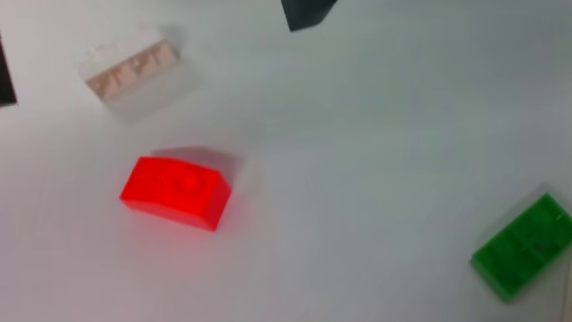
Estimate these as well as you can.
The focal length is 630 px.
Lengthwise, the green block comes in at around 3 centimeters.
